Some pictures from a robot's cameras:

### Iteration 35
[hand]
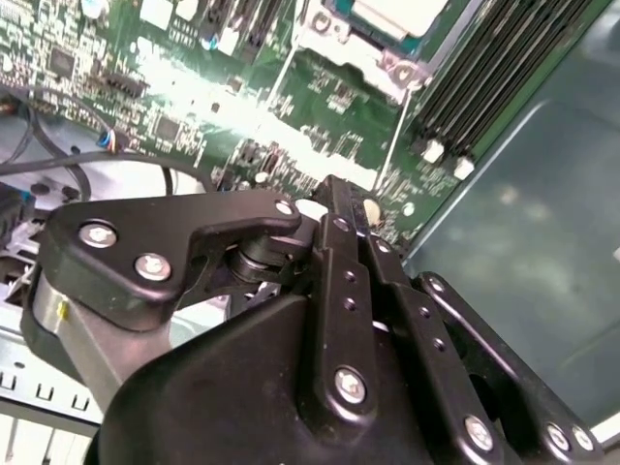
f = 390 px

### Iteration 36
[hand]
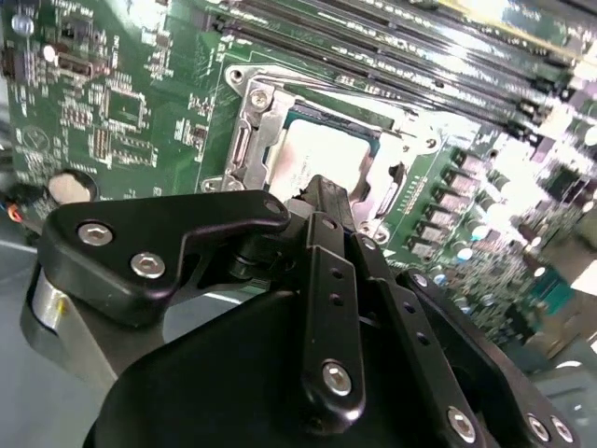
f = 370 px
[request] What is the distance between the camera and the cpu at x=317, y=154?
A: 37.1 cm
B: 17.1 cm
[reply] B: 17.1 cm
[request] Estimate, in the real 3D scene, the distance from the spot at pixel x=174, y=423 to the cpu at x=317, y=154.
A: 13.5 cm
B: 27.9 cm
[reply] A: 13.5 cm
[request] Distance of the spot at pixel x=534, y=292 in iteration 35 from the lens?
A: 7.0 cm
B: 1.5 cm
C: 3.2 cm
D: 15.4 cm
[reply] D: 15.4 cm
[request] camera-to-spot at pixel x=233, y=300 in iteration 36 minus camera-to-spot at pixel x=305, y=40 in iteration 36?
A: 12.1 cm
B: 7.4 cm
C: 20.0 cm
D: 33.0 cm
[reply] B: 7.4 cm
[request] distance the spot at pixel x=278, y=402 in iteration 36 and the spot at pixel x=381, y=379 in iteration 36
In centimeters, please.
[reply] 2.6 cm
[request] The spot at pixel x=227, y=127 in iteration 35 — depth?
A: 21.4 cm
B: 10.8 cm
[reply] A: 21.4 cm
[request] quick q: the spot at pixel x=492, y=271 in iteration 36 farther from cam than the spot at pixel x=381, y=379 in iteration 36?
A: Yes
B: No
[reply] A: Yes
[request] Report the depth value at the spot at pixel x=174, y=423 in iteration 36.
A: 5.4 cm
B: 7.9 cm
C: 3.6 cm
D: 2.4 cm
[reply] A: 5.4 cm
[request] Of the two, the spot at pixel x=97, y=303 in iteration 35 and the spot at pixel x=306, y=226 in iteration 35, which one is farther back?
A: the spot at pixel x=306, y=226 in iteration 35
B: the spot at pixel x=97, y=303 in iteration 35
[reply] A: the spot at pixel x=306, y=226 in iteration 35
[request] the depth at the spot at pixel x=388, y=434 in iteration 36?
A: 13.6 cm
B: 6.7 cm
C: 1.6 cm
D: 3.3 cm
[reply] B: 6.7 cm
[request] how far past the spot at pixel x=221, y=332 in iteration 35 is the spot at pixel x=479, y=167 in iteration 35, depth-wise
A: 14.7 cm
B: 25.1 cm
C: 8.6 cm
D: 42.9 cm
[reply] A: 14.7 cm
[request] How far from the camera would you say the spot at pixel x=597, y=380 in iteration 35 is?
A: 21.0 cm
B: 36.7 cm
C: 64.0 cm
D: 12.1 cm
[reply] D: 12.1 cm
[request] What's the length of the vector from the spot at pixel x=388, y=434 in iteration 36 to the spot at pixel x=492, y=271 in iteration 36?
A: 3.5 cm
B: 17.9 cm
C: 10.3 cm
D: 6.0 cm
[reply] B: 17.9 cm
